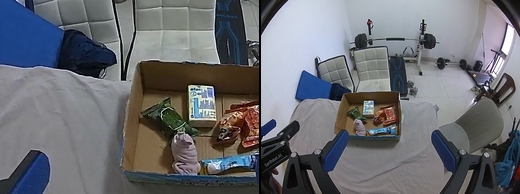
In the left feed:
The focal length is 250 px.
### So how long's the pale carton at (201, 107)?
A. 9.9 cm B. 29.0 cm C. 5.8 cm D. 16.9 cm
A

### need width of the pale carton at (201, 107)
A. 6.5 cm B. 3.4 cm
A

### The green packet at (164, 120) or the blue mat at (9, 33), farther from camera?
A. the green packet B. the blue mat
B

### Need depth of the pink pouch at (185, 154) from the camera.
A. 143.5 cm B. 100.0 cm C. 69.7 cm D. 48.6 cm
D

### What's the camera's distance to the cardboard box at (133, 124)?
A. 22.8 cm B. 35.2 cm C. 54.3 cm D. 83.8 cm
C

